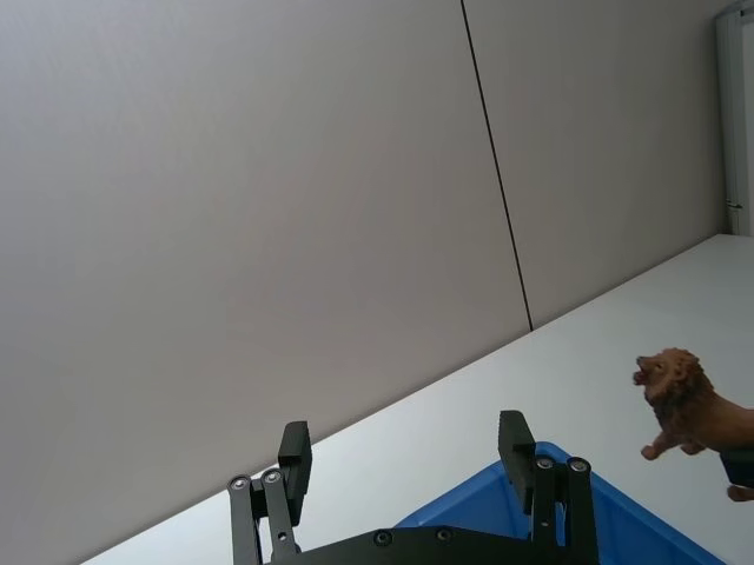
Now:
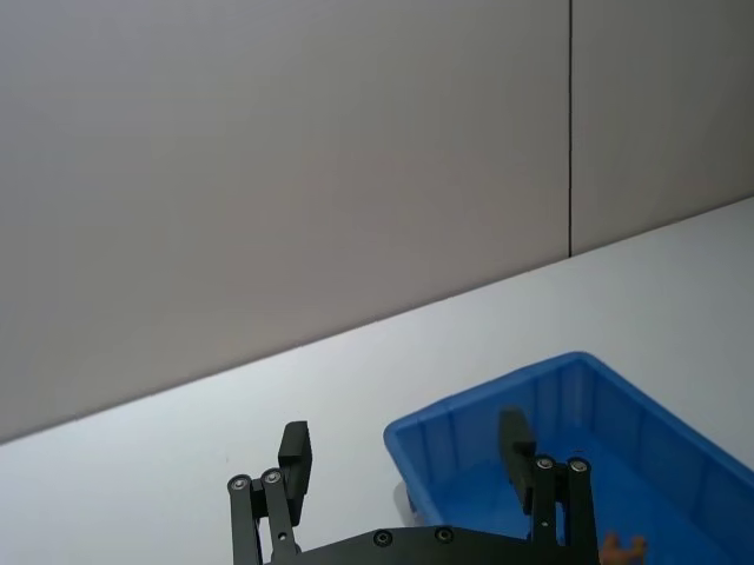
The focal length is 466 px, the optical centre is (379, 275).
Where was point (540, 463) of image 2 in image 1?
on the gripper
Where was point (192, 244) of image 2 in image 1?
[155, 380]
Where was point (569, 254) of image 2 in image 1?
[530, 328]
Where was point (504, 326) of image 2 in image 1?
[476, 413]
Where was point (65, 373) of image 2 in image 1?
[28, 537]
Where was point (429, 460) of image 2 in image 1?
out of view
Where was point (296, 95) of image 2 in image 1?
[243, 226]
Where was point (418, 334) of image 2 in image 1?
[393, 434]
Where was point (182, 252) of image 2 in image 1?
[145, 390]
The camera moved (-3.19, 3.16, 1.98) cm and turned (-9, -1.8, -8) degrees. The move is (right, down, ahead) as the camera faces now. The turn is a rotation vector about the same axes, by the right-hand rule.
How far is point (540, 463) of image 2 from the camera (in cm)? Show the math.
Same point in image 1: it moves with the camera, so can't triangulate
Depth ≈ 15.5 cm
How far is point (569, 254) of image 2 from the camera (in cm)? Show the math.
Same point in image 1: (530, 328)
Lens distortion: small
Corrected for the turn = (530, 328) rotated by (9, 1.8, 8) degrees = (541, 277)
Shift in x = 541 − 569 = -28 px
Pixels from centre = 541 − 379 = 162 px
Depth = (focal length × move right − pixels from centre × move ahead) / shift = (466 × (-3.19) − 162 × 1.98) / (-28) = (-1486.54 − 320.76) / (-28) = -1807.3 / (-28) = 64.5 cm
